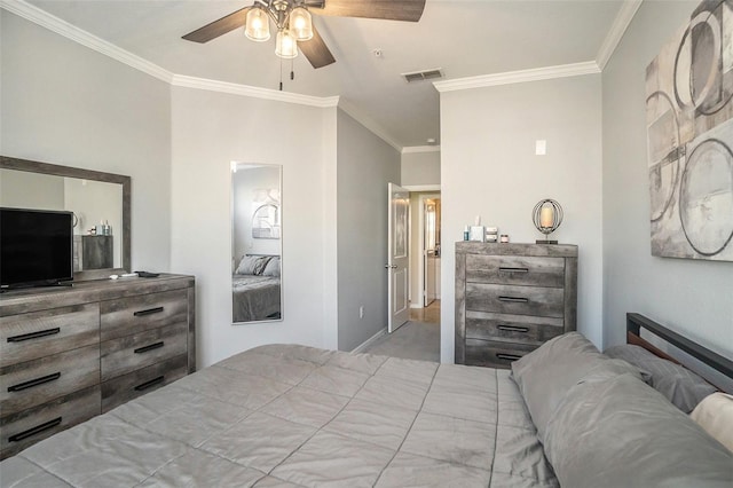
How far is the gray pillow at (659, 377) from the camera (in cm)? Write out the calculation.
Edges: (618, 345), (701, 401)
Actual span ~ 32.3 cm
Apparent span = sqrt((701 - 618)**2 + (401 - 345)**2) = 100 px
Focal length ~ 350 px
Depth = focal length * actual span / apparent span = 350 * 32.3 / 100 = 113.0 cm
